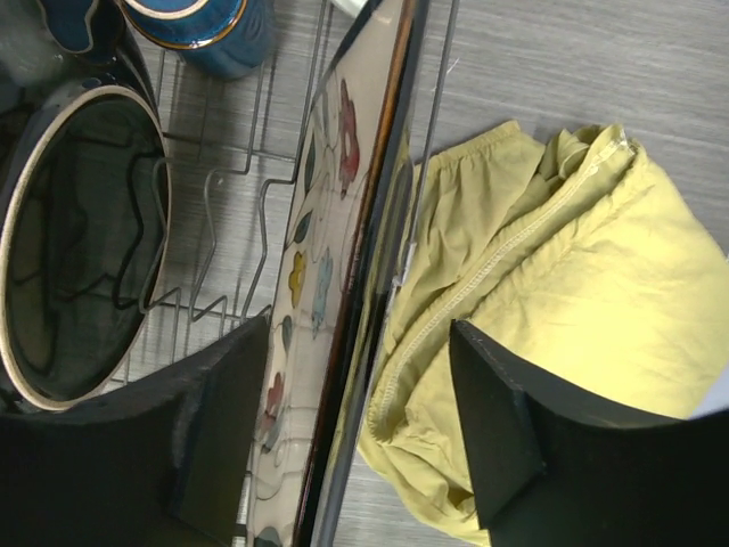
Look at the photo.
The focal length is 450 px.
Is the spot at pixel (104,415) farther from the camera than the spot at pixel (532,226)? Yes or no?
No

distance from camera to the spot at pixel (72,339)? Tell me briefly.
Close to 18.0 cm.

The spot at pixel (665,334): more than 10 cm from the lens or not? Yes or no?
Yes

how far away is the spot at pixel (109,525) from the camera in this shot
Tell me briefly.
Somewhere near 6.3 cm.

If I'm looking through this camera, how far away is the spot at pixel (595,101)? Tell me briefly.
Depth: 30.0 cm.

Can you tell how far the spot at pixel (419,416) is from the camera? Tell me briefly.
I'd say 30.0 cm.

